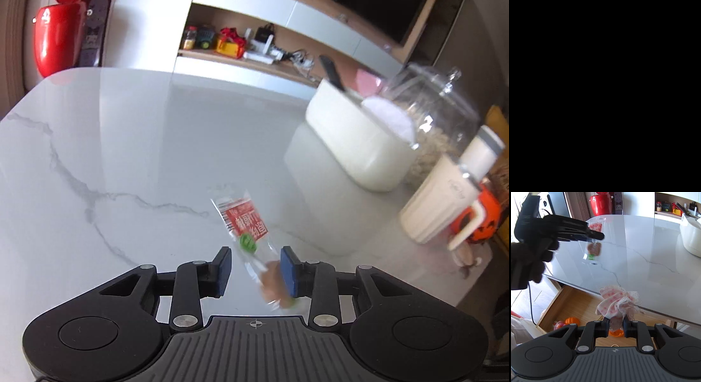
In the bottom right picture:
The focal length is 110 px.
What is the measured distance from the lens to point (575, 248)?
1.307ft

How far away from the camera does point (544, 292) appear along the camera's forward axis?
869 millimetres

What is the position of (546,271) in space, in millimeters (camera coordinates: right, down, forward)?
(-217, -56, 349)

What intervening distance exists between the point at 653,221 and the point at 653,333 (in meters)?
0.602

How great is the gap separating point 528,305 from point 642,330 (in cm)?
108.0

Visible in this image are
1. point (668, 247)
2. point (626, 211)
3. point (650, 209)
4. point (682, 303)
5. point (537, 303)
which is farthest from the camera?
point (626, 211)

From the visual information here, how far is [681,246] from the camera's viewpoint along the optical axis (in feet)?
1.011

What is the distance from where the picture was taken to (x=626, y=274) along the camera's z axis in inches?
10.57

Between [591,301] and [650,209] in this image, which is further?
[650,209]

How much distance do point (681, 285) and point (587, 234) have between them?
250 mm

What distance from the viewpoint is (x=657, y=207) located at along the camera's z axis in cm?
107.8

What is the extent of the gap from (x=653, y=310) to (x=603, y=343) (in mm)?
223

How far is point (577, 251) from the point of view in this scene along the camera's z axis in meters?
0.379

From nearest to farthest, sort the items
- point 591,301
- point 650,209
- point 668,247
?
point 668,247 < point 591,301 < point 650,209

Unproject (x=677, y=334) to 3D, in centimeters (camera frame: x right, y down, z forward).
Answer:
(5.4, 3.6, 6.5)

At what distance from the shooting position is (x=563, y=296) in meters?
0.433

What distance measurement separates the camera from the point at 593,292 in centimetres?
25.5

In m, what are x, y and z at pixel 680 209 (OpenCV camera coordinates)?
(0.975, -1.081, 0.939)

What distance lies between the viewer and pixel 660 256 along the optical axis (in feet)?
0.944

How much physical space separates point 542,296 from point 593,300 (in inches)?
25.46

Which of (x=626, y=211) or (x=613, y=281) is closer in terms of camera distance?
(x=613, y=281)

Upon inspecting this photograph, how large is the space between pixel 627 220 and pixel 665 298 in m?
0.505

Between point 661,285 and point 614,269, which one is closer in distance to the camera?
point 661,285
